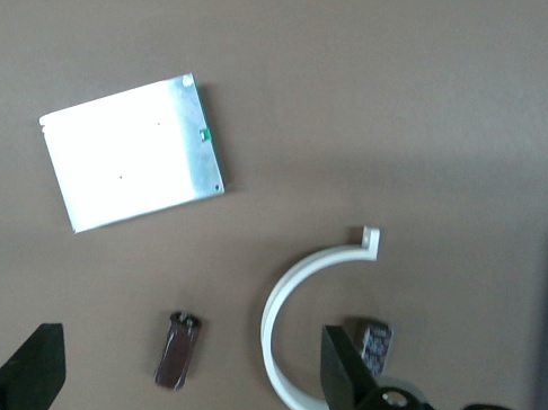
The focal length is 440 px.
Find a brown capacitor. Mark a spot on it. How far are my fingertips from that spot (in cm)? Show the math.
Where the fingertips would meet: at (192, 348), depth ≈ 16.4 cm
Brown capacitor: at (185, 326), depth ≈ 38.4 cm
Forward = object depth - fingertip depth = 38.4 - 16.4 = 22.0 cm
Right of the fingertips ≈ -2.0 cm
Down from the fingertips ≈ 6.3 cm
Straight-line distance = sqrt(forward^2 + right^2 + down^2) = sqrt(22.0^2 + (-2.0)^2 + 6.3^2) = 23.0 cm
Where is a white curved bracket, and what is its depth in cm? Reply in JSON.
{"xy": [310, 409], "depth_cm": 39.1}
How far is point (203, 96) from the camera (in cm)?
38.7
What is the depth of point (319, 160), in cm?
38.9
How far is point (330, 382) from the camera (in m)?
0.135
